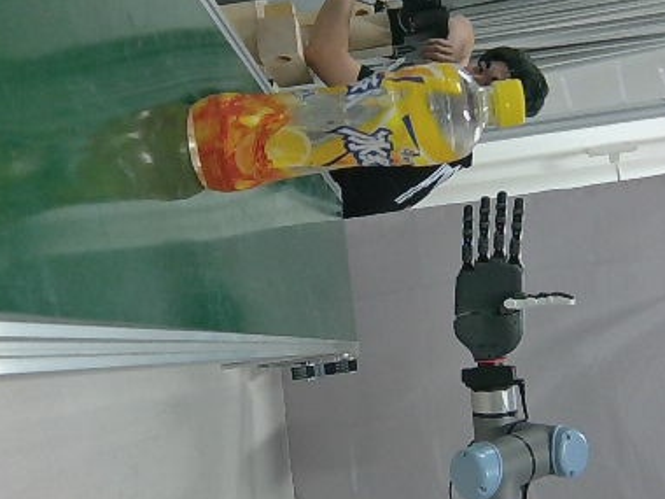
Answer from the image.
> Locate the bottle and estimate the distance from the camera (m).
[329, 133], 0.52 meters
